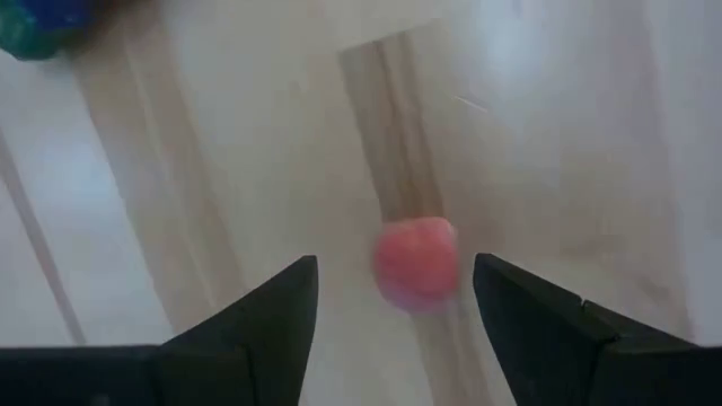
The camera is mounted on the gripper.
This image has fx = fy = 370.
| distance from fingertips to the small pink-red ball (mm) | 14 |
